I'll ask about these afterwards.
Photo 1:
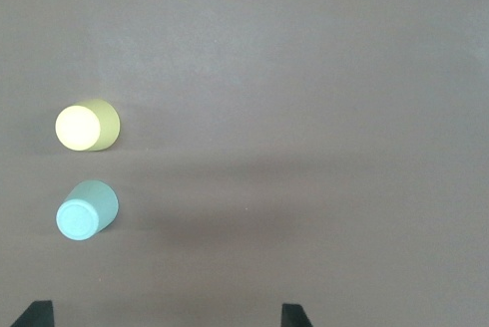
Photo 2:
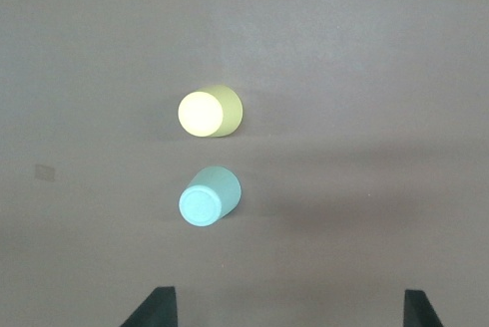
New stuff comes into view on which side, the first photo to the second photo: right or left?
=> Left.
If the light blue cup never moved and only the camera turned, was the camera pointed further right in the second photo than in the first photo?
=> No.
